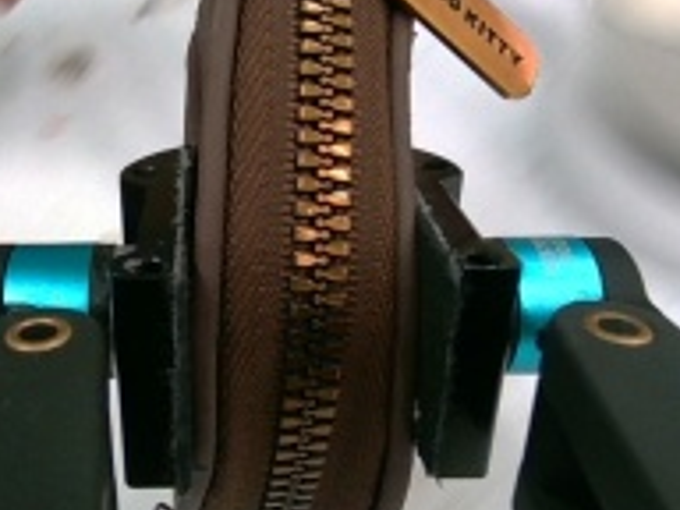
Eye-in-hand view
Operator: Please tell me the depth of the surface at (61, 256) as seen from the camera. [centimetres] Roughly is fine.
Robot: 9 cm
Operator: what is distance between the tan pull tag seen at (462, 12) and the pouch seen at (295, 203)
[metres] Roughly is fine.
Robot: 0.03 m
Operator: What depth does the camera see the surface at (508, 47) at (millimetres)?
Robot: 106 mm
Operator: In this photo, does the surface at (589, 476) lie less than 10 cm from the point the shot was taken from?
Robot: yes
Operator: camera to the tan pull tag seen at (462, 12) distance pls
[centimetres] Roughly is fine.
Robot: 10 cm
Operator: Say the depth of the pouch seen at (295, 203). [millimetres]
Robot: 89 mm
